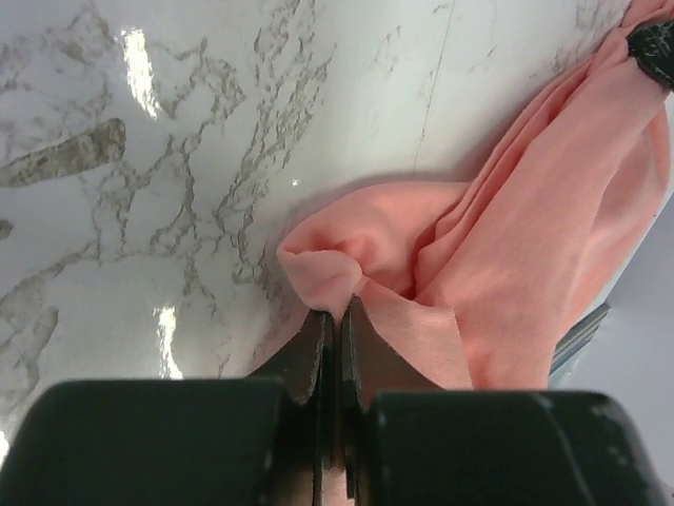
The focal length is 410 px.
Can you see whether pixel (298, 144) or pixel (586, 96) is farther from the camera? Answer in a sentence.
That would be pixel (586, 96).
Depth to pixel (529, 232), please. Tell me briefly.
Roughly 0.169 metres.
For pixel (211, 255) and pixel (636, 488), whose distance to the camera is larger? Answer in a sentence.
Pixel (211, 255) is farther.
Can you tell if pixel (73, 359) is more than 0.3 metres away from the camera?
No.
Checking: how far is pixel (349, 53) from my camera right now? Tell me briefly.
Looks like 0.115 metres.
